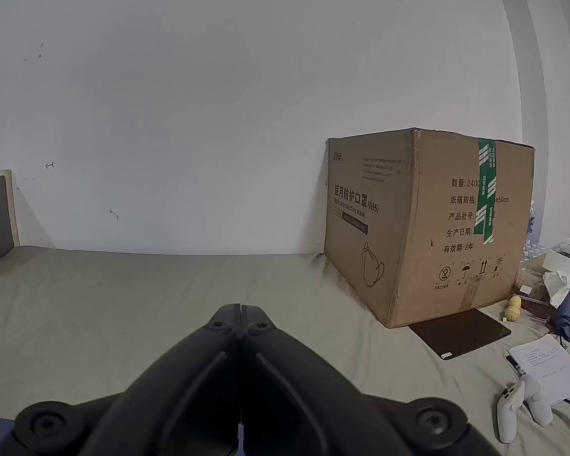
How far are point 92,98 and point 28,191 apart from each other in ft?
1.85

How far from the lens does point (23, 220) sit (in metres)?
0.96

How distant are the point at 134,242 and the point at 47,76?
90.5 centimetres

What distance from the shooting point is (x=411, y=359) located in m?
0.56

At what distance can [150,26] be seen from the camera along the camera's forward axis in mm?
871

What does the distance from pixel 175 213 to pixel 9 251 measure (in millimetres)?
881

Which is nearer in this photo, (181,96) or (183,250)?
(181,96)

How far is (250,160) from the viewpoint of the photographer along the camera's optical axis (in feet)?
3.65

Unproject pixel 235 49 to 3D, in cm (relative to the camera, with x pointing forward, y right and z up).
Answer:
(97.6, -18.1, 73.1)

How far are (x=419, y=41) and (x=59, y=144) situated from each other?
179.6 centimetres

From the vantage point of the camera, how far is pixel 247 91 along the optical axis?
103.4 cm

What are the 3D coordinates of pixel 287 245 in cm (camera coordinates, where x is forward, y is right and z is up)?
(124.0, 1.4, -7.8)

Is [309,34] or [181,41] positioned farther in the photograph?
[309,34]

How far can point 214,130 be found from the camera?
1050 millimetres

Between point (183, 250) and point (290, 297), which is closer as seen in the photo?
point (290, 297)

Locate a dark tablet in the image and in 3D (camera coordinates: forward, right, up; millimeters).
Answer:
(460, 330), at (640, 475, -283)

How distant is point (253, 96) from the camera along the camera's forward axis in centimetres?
104.4

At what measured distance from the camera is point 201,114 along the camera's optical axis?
102.3 cm
